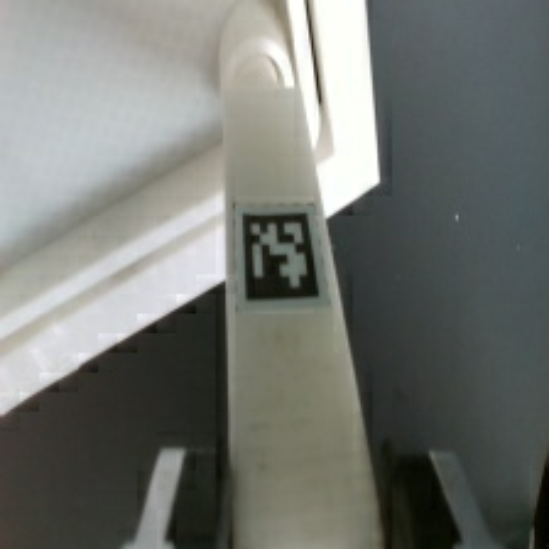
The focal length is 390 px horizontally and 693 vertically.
What depth does the camera see point (461, 256) at? A rough figure will do. Answer in a sentence. Answer: Point (461, 256) sits 27cm from the camera.
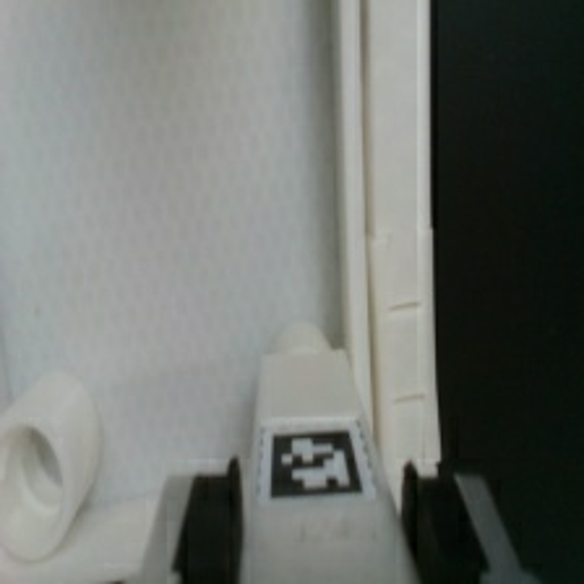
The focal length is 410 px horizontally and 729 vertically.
What depth does the camera see point (538, 272) at? A rough figure will do. Answer in a sentence. Answer: Point (538, 272) sits 18cm from the camera.
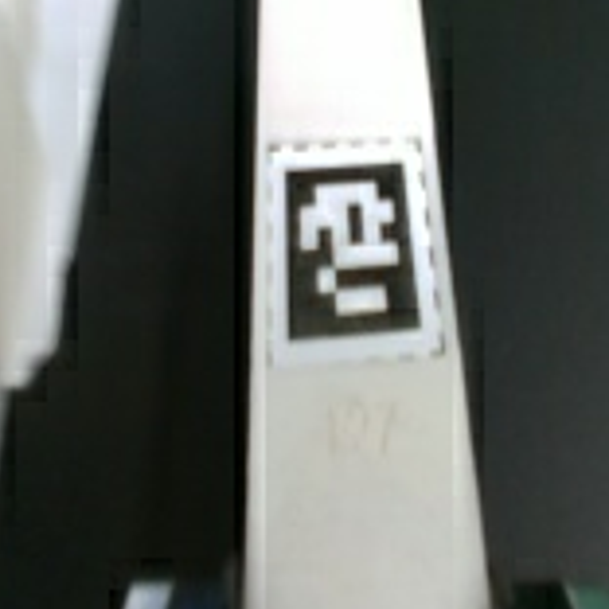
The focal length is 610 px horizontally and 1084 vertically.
What depth does the camera see point (603, 64) at? A rough figure will do. Answer in a sentence. Answer: Point (603, 64) sits 17cm from the camera.
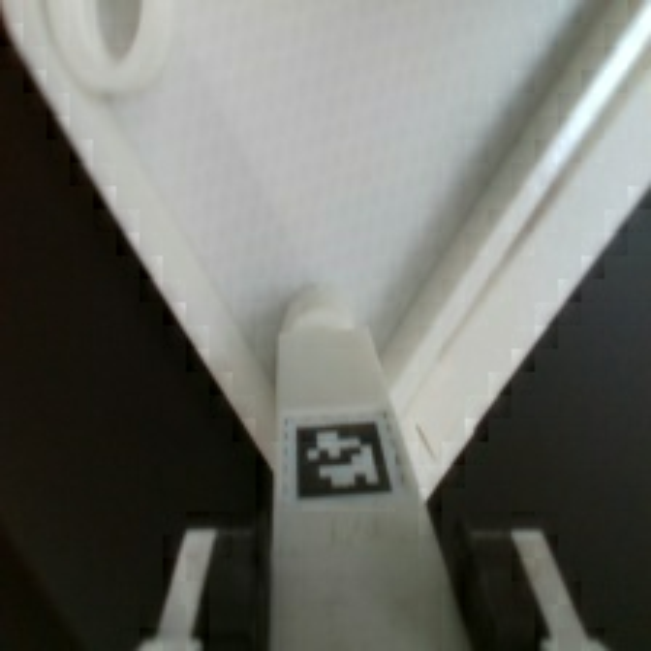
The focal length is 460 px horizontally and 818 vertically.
What depth does the camera see point (56, 254) at? A rough figure will do. Answer in a sentence. Answer: Point (56, 254) sits 18cm from the camera.
